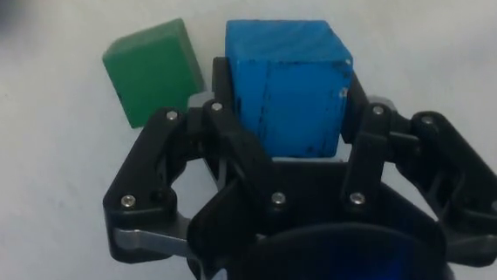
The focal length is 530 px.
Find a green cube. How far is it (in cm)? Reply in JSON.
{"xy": [151, 64], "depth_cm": 32.2}
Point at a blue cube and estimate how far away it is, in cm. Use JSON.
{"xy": [292, 71], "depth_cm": 19.9}
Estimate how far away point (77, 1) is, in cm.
35.4
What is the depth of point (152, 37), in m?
0.328
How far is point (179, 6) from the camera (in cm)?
35.6
